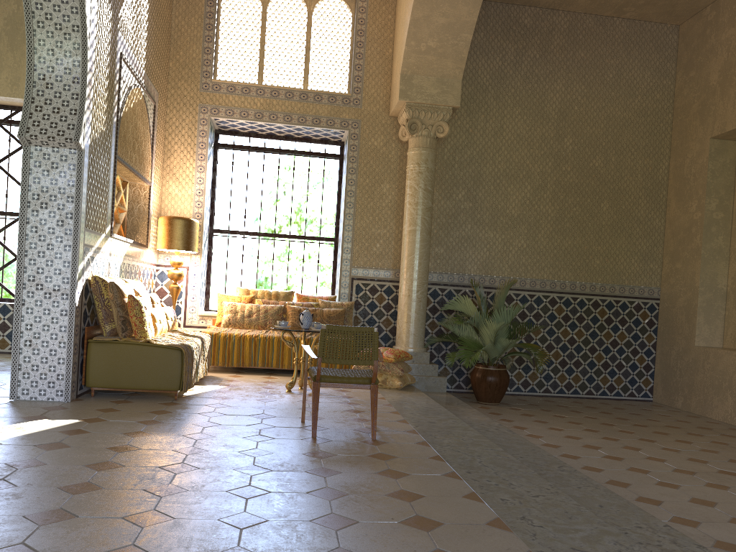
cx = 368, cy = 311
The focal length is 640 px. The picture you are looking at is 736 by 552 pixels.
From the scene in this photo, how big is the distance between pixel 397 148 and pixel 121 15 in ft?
19.5

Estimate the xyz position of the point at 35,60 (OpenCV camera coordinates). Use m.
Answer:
(-3.99, -3.02, 7.65)

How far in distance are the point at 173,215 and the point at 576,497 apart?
32.0ft

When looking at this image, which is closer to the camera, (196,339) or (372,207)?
(196,339)

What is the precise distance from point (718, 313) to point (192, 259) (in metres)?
10.7

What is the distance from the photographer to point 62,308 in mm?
7792

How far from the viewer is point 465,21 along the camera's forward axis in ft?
37.8

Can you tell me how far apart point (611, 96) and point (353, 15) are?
230 inches

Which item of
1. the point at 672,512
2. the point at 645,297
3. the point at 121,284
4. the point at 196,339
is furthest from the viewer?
the point at 645,297

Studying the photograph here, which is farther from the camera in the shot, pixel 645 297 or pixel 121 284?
pixel 645 297

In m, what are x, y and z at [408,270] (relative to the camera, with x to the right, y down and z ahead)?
(0.80, -0.81, 12.53)

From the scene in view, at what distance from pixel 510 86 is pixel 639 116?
2987mm

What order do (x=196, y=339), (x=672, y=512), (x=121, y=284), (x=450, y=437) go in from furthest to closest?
(x=196, y=339), (x=121, y=284), (x=450, y=437), (x=672, y=512)

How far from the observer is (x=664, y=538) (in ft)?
16.0

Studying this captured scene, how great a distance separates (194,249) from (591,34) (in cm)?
963

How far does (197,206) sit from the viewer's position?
1282 centimetres

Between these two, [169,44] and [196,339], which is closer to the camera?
[196,339]

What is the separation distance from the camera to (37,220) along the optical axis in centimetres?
773

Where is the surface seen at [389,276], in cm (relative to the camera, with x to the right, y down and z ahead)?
(45, -74, 1336)

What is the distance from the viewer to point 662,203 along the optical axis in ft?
46.3

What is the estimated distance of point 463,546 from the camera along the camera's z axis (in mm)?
3955

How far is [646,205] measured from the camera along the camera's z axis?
46.1 feet

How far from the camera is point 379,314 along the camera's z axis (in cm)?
1336
